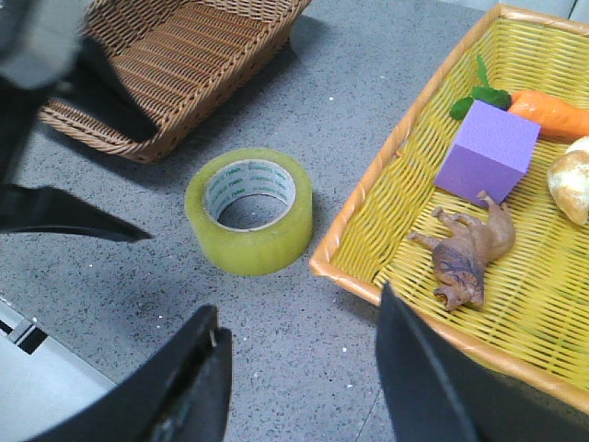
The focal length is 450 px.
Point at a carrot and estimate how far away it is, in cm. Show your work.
Pixel: (552, 110)
Opposite edges: (541, 138), (556, 98)
Size in the image = sqrt((556 - 541)^2 + (138 - 98)^2) = 43 px
Actual size ≈ 4.0 cm
Depth = focal length * actual size / size in the image = 450 * 4.0 / 43 = 41.9 cm
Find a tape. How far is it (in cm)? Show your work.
Pixel: (249, 243)
Opposite edges: (186, 212), (313, 212)
Size in the image = 313 - 186 = 127 px
Actual size ≈ 10.8 cm
Depth = focal length * actual size / size in the image = 450 * 10.8 / 127 = 38.3 cm
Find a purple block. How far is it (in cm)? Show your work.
Pixel: (487, 152)
Opposite edges: (470, 201), (508, 112)
Size in the image = sqrt((508 - 470)^2 + (201 - 112)^2) = 97 px
Actual size ≈ 8.2 cm
Depth = focal length * actual size / size in the image = 450 * 8.2 / 97 = 38.0 cm
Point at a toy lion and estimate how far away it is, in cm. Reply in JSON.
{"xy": [469, 253], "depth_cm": 34.6}
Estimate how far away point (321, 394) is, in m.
0.333
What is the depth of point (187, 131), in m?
0.489
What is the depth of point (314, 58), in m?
0.585
